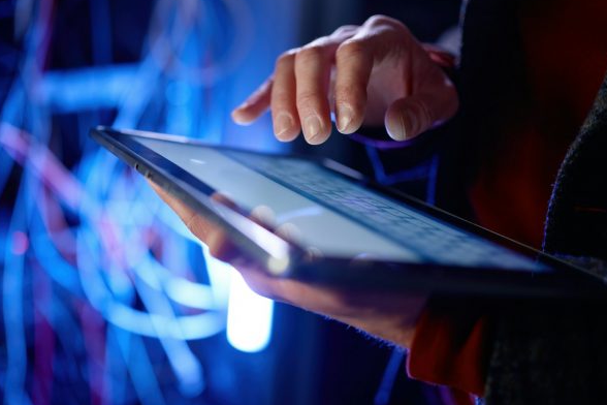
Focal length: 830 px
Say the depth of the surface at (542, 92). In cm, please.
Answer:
53.9
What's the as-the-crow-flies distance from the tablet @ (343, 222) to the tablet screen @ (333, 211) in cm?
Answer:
2.2
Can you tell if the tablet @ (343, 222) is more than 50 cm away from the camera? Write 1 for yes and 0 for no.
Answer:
0
